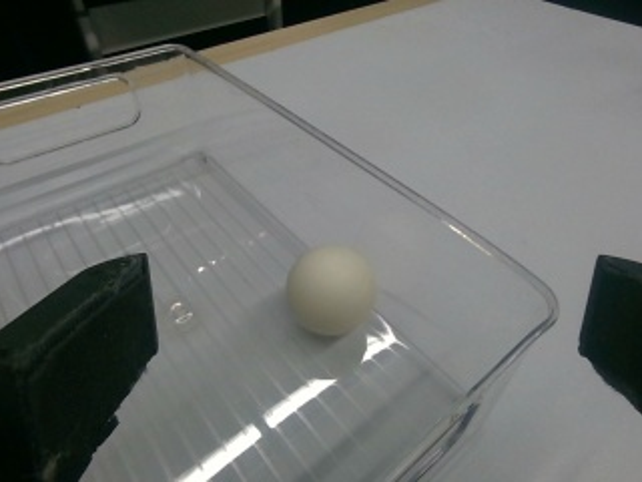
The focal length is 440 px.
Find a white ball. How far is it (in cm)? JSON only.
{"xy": [332, 292], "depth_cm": 19.2}
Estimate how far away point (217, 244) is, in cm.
26.3
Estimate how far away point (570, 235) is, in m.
0.28
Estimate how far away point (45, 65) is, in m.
1.35
